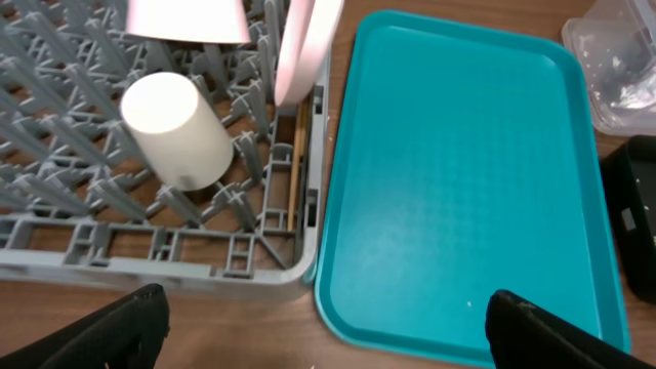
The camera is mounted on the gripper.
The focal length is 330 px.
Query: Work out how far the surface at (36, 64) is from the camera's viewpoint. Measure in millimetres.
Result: About 361 millimetres.
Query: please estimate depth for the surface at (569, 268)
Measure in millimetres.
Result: About 350 millimetres.
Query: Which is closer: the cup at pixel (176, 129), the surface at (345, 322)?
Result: The cup at pixel (176, 129).
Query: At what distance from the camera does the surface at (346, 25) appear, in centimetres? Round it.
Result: About 45 centimetres.
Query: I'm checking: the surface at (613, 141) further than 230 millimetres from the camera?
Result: Yes.
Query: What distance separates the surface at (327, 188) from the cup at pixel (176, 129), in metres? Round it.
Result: About 0.16 metres.
